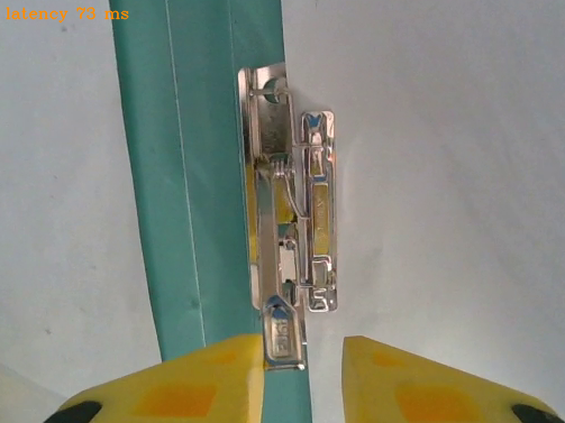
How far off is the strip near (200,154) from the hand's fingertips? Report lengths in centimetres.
8.3 centimetres.
